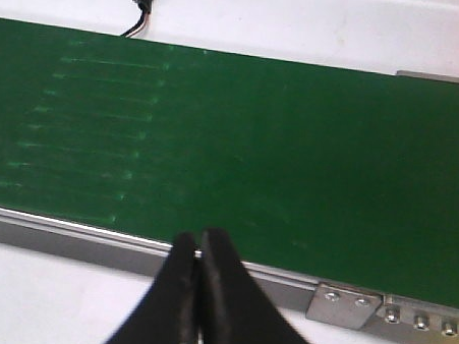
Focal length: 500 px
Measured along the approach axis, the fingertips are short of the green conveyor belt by 6.7 inches.
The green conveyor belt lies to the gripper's right.
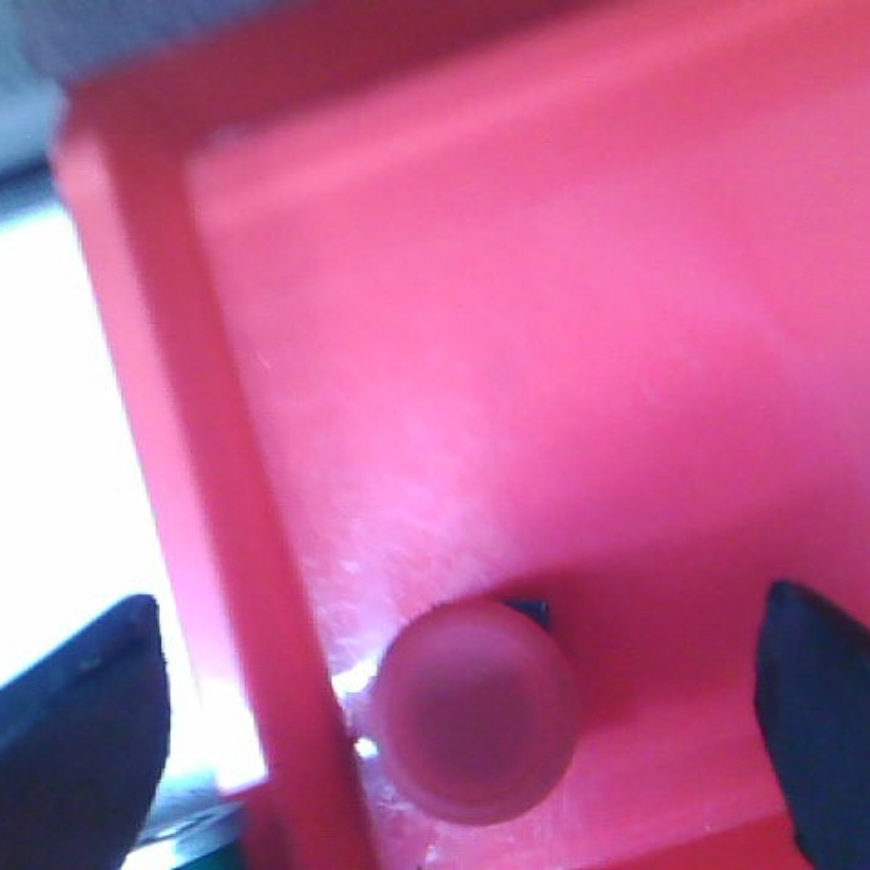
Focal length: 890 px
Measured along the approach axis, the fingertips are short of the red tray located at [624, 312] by 5.6 inches.
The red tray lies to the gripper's right.
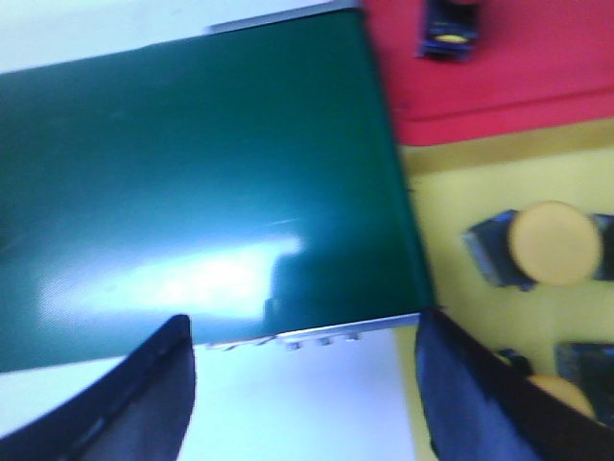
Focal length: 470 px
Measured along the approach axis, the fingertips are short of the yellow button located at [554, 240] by 3.8 inches.
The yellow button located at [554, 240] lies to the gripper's right.
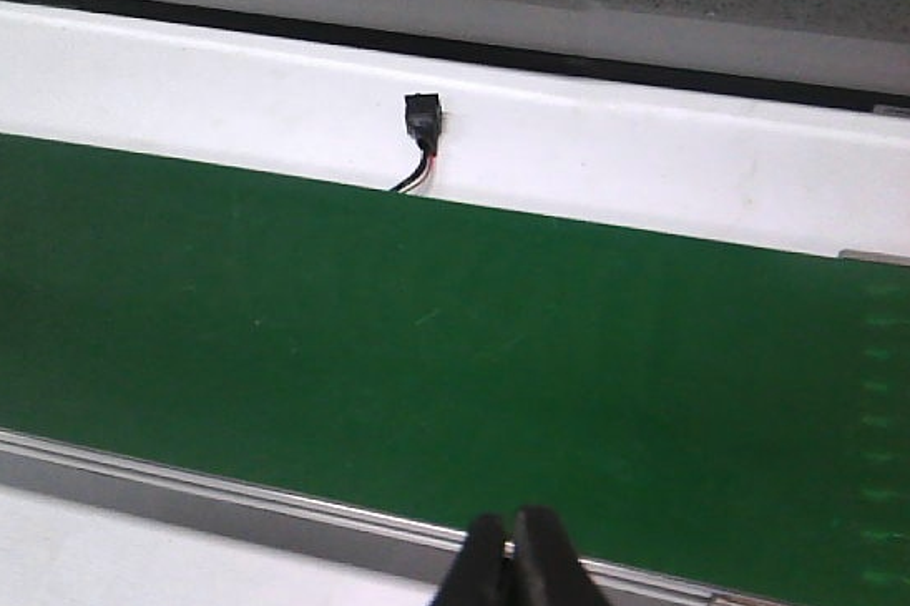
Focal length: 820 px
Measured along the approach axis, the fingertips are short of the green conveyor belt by 6.7 inches.
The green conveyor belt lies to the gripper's right.
